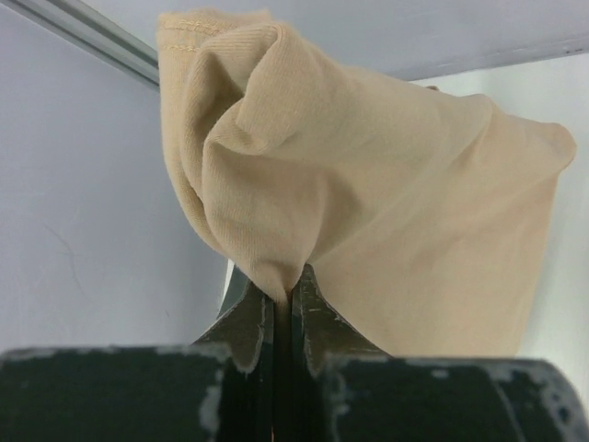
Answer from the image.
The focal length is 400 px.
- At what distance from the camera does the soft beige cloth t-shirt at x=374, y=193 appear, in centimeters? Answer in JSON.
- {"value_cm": 16.3}
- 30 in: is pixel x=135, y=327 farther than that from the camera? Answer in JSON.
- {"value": false}
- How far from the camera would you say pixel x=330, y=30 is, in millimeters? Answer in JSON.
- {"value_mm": 375}
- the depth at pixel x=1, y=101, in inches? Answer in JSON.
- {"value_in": 13.6}
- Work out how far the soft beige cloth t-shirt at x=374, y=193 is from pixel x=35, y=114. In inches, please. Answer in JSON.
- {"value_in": 13.9}
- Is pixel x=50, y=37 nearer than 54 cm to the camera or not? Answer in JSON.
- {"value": true}
